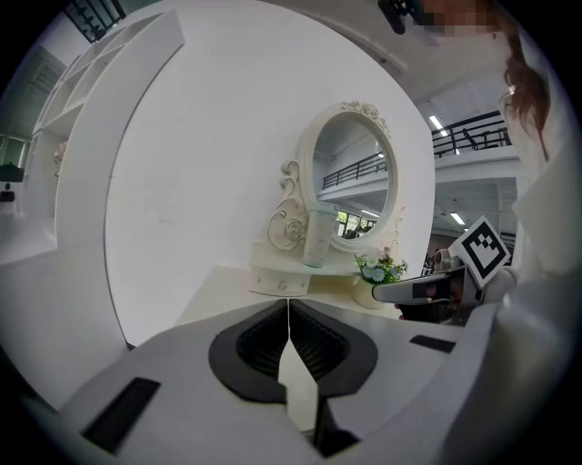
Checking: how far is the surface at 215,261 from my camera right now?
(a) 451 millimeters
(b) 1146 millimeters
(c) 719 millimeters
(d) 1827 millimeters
a

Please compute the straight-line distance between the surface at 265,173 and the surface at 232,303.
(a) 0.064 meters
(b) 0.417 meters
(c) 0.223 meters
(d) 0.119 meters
b

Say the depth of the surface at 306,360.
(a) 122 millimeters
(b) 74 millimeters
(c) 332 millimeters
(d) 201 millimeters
b

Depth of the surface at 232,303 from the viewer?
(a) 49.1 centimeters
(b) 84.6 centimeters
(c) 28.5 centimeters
c

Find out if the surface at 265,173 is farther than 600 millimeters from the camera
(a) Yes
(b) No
b

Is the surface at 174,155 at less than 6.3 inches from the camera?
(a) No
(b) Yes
a

